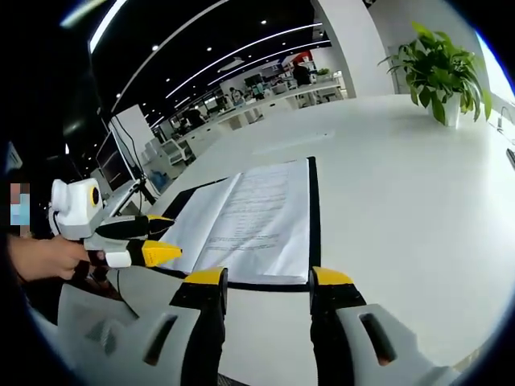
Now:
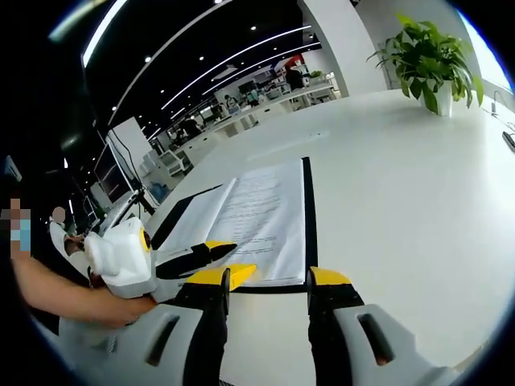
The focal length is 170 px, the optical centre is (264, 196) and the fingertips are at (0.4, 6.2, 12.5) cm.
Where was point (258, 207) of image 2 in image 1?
[262, 204]
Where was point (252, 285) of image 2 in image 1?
[253, 282]
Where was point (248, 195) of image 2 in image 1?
[252, 191]
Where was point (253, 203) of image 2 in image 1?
[257, 199]
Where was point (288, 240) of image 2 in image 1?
[292, 238]
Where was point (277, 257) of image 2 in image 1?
[279, 255]
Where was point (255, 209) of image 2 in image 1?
[259, 206]
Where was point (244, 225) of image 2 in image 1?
[247, 221]
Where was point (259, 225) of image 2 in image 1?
[263, 222]
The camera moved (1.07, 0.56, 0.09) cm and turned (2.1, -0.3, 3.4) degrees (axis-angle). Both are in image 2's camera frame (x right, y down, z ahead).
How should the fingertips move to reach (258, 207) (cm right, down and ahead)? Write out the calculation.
Match in image 1: (262, 204)
Lens distortion: small
Corrected for the turn = (262, 204) rotated by (-2.1, 0.3, -3.4) degrees = (264, 210)
Disparity in x = 264 - 258 = 6 px, too small to triangulate
Depth by eye ≈ 31.1 cm
Right of the camera = (x - centre x) · depth / focal length = (258 - 264) · 31.1 / 170 = -1.1 cm
Down from the camera = (y - centre y) · depth / focal length = (207 - 196) · 31.1 / 170 = 2.0 cm
From the fingertips = (right, down, depth) - fingertips = (-1.1, 2.0, 31.1) - (0.4, 6.2, 12.5) = (-1.5, -4.2, 18.6) cm
Would the fingertips close on that exact spot? no
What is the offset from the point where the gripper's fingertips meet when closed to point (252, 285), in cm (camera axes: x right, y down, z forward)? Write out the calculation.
Match in image 1: (253, 282)
Lens distortion: small
Corrected for the turn = (253, 282) rotated by (-2.1, 0.3, -3.4) degrees = (259, 290)
Disparity in x = 259 - 252 = 7 px, too small to triangulate
Depth by eye ≈ 18.9 cm
Right of the camera ≈ -1.5 cm
Down from the camera ≈ 10.9 cm
From the fingertips = (right, down, depth) - fingertips = (-1.5, 10.9, 18.9) - (0.4, 6.2, 12.5) = (-1.9, 4.7, 6.4) cm
Would the fingertips close on that exact spot? no
